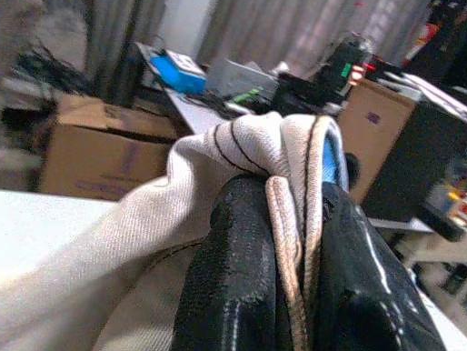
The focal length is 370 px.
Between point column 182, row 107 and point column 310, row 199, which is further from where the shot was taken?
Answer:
point column 182, row 107
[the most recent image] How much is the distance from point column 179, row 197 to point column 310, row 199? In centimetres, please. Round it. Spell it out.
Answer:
four centimetres
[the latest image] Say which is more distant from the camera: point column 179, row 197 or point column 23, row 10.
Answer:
point column 23, row 10
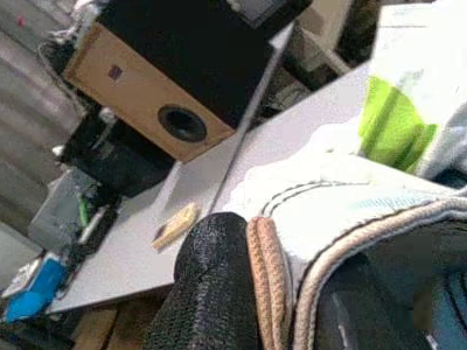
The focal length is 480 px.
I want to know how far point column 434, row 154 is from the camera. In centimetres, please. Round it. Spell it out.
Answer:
thirty-five centimetres
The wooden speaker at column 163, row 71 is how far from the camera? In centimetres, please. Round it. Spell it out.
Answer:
eighty-five centimetres
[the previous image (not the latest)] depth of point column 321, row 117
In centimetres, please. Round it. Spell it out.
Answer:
nine centimetres
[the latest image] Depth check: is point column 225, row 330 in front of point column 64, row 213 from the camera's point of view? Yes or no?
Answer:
yes
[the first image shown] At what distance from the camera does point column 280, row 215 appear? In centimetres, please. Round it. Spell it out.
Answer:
seven centimetres
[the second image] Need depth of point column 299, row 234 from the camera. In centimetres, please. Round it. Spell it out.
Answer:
eight centimetres
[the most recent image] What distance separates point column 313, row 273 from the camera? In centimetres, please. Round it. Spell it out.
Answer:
seven centimetres
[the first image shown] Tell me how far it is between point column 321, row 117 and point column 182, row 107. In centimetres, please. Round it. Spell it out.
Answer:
one hundred eleven centimetres
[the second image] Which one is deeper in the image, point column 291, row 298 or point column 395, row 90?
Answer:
point column 395, row 90
